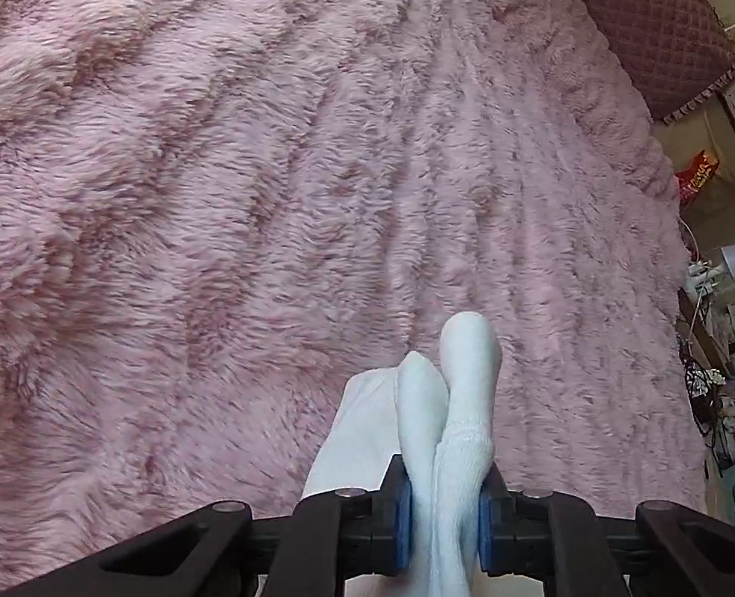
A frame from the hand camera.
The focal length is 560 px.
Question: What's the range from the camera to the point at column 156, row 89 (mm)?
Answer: 276 mm.

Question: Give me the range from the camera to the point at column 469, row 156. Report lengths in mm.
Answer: 566 mm.

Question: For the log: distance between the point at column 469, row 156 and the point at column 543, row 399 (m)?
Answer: 0.262 m.

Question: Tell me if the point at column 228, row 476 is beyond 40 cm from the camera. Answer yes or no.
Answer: No.

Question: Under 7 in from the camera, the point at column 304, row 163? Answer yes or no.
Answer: No.

